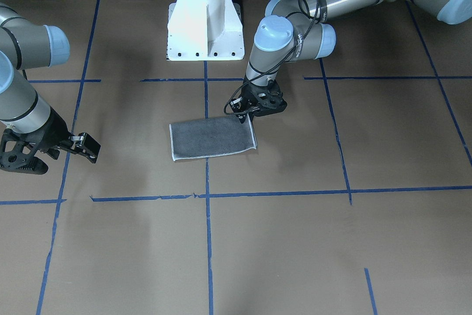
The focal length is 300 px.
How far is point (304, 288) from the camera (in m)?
0.748
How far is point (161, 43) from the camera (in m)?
1.050
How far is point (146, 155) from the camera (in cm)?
88.0
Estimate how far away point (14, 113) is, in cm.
47.6
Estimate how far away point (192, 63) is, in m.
1.020
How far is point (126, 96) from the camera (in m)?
0.960
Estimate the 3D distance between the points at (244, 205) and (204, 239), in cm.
14.4
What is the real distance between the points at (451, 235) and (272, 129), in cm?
56.6
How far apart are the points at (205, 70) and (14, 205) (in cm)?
67.9
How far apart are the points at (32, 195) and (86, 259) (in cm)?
23.7
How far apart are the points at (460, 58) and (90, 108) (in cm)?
128.8
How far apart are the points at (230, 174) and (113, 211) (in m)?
0.332
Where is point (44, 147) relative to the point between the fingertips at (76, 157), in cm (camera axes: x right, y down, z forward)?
0.3, -1.8, -12.4
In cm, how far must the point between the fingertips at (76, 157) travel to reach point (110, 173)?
16.3
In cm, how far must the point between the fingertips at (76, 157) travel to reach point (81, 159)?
18.1
